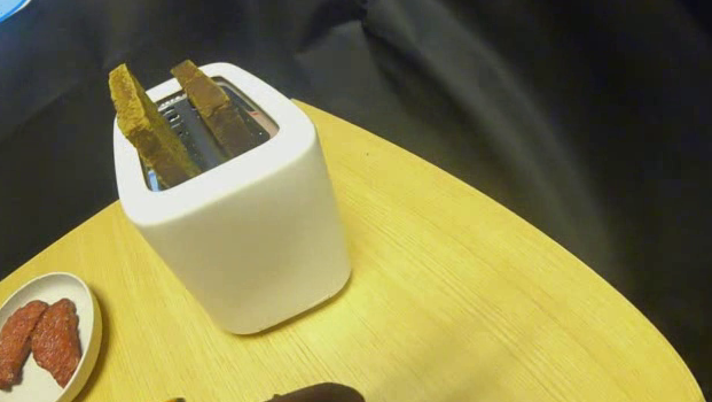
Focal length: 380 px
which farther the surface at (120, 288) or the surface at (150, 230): the surface at (120, 288)
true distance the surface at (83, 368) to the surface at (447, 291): 31.8 cm
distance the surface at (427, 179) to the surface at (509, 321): 18.2 cm
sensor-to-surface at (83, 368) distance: 21.5 cm
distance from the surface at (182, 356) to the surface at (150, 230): 15.6 cm
